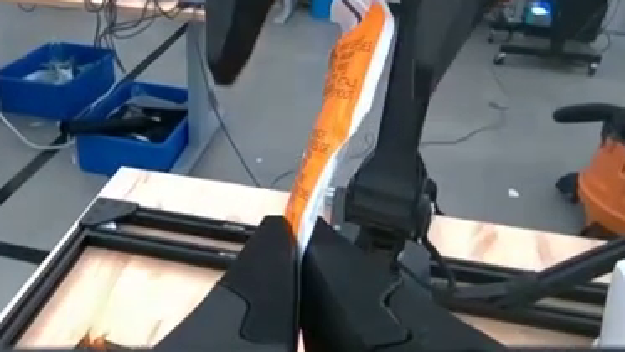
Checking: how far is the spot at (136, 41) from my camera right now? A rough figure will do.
~140 inches
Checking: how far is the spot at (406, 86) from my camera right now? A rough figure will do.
~21 inches
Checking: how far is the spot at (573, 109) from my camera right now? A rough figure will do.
~93 inches
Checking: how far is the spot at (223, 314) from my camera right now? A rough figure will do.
~3 inches
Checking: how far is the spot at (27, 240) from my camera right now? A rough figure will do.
~76 inches
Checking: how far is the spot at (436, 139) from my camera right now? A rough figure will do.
~111 inches
